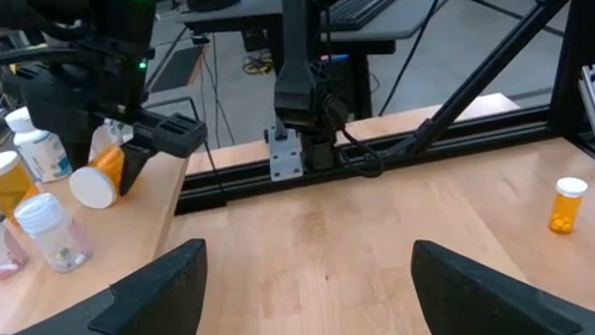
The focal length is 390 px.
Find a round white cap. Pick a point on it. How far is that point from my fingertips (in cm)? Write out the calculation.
Where the fingertips would meet: at (309, 262), depth: about 11.0 cm
Round white cap: at (93, 189), depth: about 37.9 cm
Ahead = object depth - fingertip depth = 37.9 - 11.0 = 26.9 cm
Right of the fingertips: about -18.6 cm
Down from the fingertips: about -2.4 cm
Distance = sqrt(ahead^2 + right^2 + down^2) = sqrt(26.9^2 + (-18.6)^2 + (-2.4)^2) = 32.8 cm
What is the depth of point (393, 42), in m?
0.982
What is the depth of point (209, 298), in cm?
46.2
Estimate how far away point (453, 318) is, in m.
0.086
